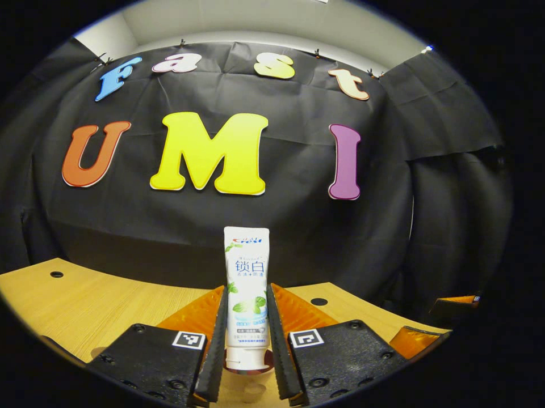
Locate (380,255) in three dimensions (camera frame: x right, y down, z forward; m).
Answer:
(0.447, 0.231, 0.616)

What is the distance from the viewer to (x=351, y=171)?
586 mm

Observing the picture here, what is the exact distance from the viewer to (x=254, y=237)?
0.138 meters

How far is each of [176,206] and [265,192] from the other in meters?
0.256

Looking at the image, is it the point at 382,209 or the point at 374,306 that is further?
the point at 382,209

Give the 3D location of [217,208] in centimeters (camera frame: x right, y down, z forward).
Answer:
(-15.1, 1.3, 48.1)

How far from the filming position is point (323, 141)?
577 millimetres

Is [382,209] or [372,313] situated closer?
[372,313]

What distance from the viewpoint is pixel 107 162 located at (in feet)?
1.225

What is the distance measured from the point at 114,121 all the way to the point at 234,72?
504 mm

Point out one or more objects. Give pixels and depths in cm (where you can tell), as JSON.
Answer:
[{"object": "wooden desktop", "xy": [104, 301]}, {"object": "toothpaste", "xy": [246, 283], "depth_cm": 11.8}]

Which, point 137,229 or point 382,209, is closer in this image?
point 137,229

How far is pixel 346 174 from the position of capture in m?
0.581

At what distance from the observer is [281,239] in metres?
0.526

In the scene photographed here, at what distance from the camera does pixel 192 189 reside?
0.465 metres

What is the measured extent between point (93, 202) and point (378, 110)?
115.2 centimetres

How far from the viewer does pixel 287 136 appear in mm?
558

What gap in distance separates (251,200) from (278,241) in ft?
0.513
